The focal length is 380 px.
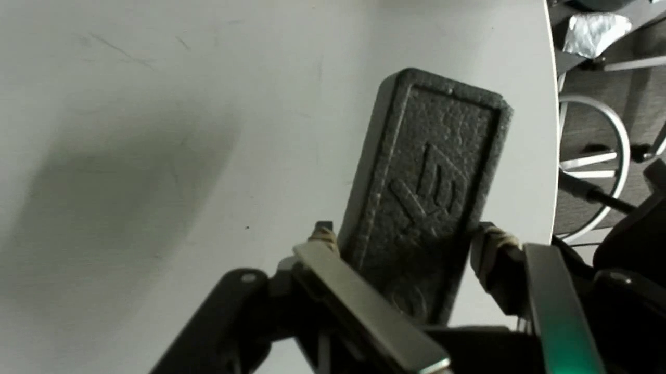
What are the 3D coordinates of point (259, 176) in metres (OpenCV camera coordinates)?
(-0.048, -0.008, 0.243)

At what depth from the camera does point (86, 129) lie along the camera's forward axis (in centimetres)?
22.3

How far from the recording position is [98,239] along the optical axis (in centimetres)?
24.3

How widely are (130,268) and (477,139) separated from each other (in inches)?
8.96

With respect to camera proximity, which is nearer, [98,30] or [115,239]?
[98,30]

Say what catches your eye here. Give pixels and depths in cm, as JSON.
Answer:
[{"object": "black oblong duster", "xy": [432, 192], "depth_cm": 14.6}]

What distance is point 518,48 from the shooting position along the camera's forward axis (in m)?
0.237

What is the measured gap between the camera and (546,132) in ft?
0.834

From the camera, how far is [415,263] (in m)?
0.148

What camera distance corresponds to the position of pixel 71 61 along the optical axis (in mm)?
212

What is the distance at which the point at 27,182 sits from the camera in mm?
227

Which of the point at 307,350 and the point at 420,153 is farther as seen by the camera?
the point at 420,153

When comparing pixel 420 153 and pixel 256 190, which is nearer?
pixel 420 153

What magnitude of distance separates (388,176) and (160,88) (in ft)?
0.504

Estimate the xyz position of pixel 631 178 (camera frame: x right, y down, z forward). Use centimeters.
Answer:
(92.5, -3.3, 118.8)

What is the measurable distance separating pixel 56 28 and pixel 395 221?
208 mm

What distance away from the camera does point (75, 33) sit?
0.681 ft

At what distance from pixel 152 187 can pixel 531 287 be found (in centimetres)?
21.5
